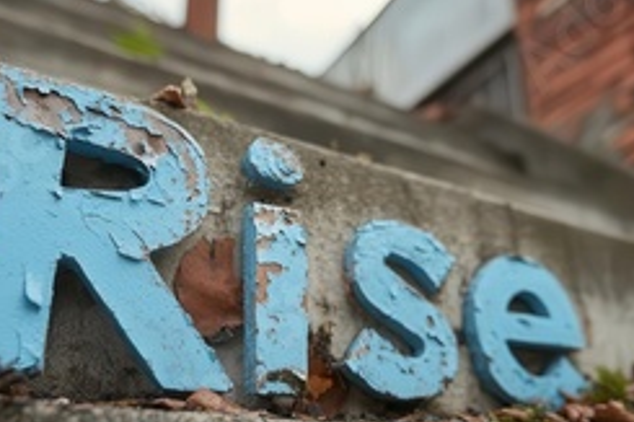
Question: What distance is the blue painted word "rise" from the camera at (metres)? Use a full sentence.
Answer: The blue painted word "rise" is at a depth of 0.45 m.

Question: Camera-to-point (335, 322) range (metres)? Tell me briefly.
Answer: The depth of point (335, 322) is 0.49 m.

Question: What's the spatial distance between the blue painted word "rise" at (267, 255) and the blue letter with chipped paint at (81, 229) (metres)? Use a full sentence.
Answer: The segment joining the blue painted word "rise" at (267, 255) and the blue letter with chipped paint at (81, 229) has a length of 0.11 m.

Question: Depth of the letter i from the viewer (metres)? Use a full sentence.
Answer: The letter i lies at roughly 0.45 m from the camera.

Question: What depth would a depth sensor at the camera report for point (45, 117) (metres)? Tell me briefly.
Answer: The picture puts point (45, 117) at a depth of 0.42 m.

Question: Which has more distance from the camera: point (337, 376) or the blue letter with chipped paint at (81, 229)? Use a full sentence.
Answer: Of the blue letter with chipped paint at (81, 229) and point (337, 376), the one farther from the camera is point (337, 376).

